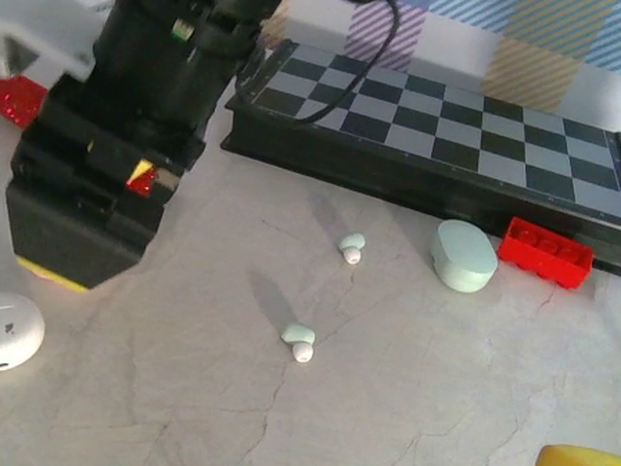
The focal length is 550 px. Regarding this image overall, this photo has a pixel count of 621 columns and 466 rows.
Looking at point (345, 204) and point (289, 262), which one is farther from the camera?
point (345, 204)

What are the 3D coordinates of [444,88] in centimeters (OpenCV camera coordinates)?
(13.5, -14.7, 58.5)

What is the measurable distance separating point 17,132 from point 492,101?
45.7 centimetres

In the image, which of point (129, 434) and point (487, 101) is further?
point (487, 101)

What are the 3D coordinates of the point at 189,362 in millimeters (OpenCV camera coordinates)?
(-71, 76, 311)

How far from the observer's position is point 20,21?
0.21 metres

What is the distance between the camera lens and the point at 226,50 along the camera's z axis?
0.21 meters

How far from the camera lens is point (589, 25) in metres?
0.60

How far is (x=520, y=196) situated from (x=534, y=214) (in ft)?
0.07

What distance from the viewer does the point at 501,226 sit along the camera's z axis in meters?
0.47

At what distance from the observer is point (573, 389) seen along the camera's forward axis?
1.182 ft

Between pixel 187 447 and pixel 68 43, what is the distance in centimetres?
20.0

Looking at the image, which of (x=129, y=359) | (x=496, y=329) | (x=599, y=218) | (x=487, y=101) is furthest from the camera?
(x=487, y=101)

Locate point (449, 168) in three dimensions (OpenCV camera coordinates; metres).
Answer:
(0.112, -0.051, 0.461)

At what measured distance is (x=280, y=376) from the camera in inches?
12.54

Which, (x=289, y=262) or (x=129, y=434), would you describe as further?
(x=289, y=262)

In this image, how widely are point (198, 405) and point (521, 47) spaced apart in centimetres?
54.2

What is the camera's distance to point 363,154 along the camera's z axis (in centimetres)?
46.1

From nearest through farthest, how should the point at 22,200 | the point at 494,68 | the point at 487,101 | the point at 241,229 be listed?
1. the point at 22,200
2. the point at 241,229
3. the point at 487,101
4. the point at 494,68

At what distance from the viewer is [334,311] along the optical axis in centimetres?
36.9

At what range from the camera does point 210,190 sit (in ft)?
1.45

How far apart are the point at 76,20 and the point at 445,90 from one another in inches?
16.46
